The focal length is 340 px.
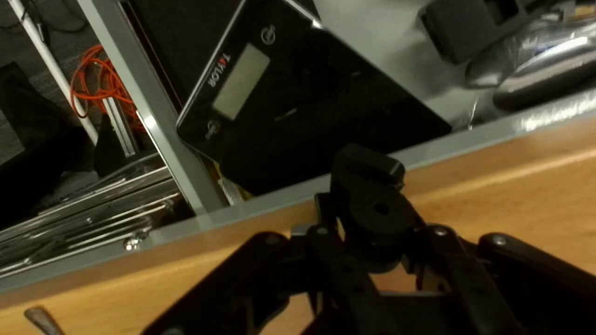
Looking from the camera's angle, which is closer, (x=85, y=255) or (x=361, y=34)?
(x=361, y=34)

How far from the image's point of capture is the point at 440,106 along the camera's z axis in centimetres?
29.2

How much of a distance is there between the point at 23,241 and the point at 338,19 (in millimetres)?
577

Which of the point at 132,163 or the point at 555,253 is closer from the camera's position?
the point at 555,253

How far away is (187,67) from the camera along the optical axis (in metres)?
0.29

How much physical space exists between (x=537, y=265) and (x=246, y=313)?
91 millimetres

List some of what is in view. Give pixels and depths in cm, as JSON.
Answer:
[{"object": "Taylor digital scale", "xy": [298, 107], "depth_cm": 27.5}]

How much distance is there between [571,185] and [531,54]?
5.77 inches

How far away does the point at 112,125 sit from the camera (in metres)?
1.21

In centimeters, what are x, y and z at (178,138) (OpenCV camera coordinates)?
(-10.7, -2.7, 30.1)

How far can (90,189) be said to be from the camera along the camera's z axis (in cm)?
57.9

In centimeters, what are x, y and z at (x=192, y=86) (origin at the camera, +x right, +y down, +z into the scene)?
(-9.2, -7.1, 29.5)

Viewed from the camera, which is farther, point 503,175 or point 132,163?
point 132,163

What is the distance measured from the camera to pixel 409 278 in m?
0.18

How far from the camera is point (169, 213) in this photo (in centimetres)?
32.3

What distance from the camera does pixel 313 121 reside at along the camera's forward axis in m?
0.28

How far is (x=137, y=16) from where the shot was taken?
281 millimetres

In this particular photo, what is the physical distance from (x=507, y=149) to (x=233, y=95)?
0.20 meters
